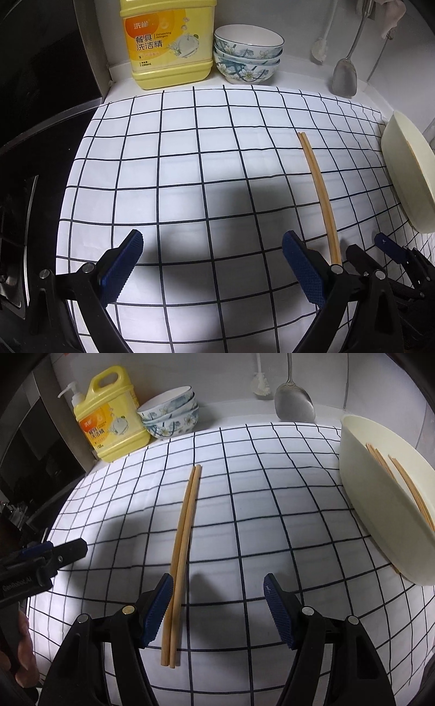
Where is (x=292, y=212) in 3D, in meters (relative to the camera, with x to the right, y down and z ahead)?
(0.079, 0.037, 0.172)

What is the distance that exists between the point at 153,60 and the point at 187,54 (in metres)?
0.05

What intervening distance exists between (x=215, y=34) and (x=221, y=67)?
59 mm

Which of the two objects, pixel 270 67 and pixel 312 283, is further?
pixel 270 67

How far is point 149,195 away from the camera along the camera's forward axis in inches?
6.70

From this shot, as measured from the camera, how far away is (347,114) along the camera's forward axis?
0.27 m

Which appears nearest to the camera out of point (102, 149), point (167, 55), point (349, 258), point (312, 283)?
point (312, 283)

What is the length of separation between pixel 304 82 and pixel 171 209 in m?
0.39

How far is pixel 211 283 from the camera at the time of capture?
0.436 ft

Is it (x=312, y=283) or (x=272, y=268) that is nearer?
(x=312, y=283)

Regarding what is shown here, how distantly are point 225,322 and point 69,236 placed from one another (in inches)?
6.58

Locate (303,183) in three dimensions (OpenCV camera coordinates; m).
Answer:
(0.101, 0.008, 0.190)

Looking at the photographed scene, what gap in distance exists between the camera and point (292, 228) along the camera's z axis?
163 mm

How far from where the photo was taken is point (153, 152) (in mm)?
197

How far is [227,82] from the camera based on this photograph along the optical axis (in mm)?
292

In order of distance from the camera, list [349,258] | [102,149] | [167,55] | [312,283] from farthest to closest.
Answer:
[167,55] → [102,149] → [349,258] → [312,283]

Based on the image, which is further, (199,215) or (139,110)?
(139,110)

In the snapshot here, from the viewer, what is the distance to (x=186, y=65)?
241 mm

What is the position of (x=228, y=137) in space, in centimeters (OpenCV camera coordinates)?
(1.4, -4.9, 21.7)

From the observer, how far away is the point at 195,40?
0.683 feet

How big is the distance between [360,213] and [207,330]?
227 mm

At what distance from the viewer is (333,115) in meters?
0.26

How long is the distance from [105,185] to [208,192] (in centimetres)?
11.3
